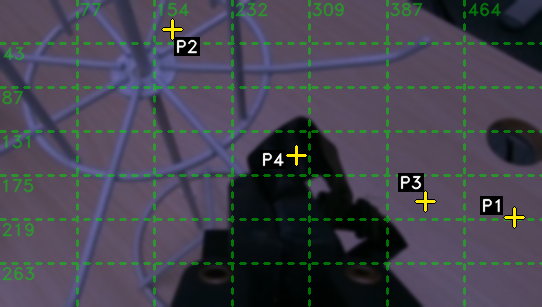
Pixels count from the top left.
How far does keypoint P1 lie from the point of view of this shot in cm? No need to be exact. 36cm
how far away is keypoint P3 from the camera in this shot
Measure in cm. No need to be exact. 36cm
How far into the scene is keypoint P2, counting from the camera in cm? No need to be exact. 46cm
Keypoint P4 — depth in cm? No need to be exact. 10cm
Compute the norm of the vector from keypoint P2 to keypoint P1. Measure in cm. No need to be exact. 37cm
